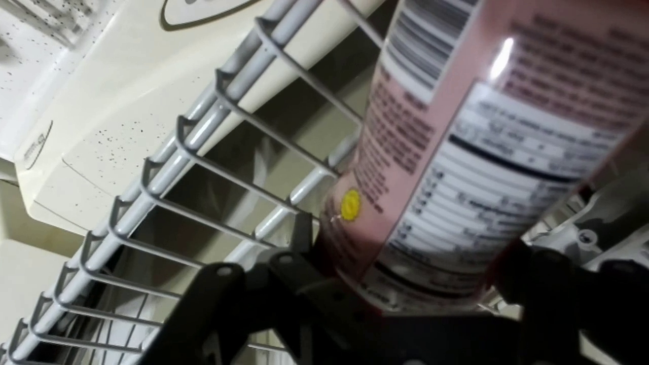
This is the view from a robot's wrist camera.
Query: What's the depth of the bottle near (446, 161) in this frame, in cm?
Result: Approx. 9 cm
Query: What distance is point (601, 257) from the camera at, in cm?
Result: Approx. 23 cm
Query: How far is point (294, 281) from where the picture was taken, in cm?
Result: Approx. 11 cm
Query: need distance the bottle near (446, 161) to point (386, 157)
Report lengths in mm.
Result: Approx. 18 mm
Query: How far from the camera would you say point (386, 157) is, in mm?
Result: Approx. 106 mm
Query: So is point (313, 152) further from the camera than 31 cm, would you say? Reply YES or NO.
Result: YES
